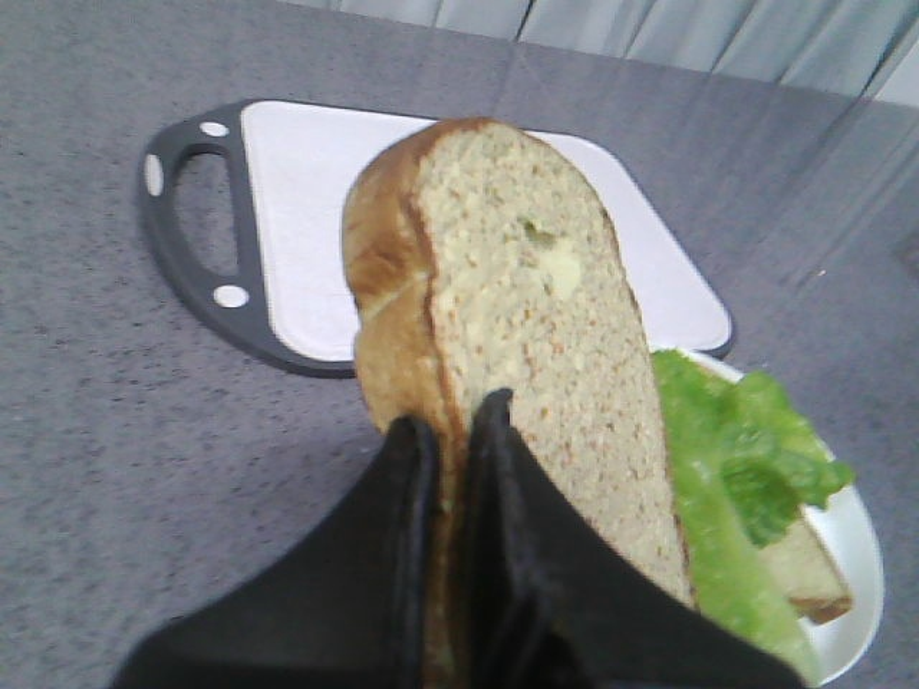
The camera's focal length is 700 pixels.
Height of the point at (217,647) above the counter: 20.2 centimetres
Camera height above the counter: 26.3 centimetres
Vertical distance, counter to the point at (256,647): 20.2 centimetres
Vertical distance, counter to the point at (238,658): 20.3 centimetres
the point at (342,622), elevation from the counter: 20.1 centimetres
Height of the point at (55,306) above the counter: 0.0 centimetres
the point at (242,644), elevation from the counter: 20.1 centimetres
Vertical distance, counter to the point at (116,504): 0.0 centimetres
